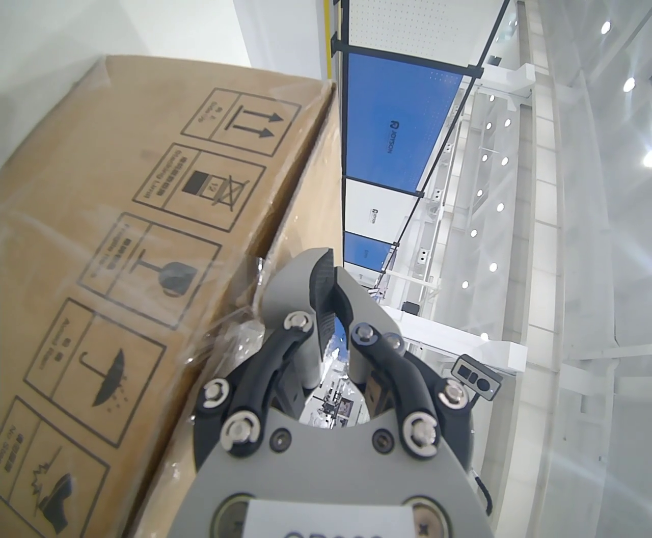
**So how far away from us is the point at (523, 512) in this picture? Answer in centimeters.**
Looks like 364.5cm.

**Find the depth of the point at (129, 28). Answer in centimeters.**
About 15.0cm from the camera.

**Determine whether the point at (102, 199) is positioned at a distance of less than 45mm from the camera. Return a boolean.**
false

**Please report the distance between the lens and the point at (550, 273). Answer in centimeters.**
Roughly 426.8cm.

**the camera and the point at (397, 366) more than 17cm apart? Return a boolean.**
false

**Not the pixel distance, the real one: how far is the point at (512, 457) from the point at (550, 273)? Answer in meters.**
Roughly 3.289m in a straight line.

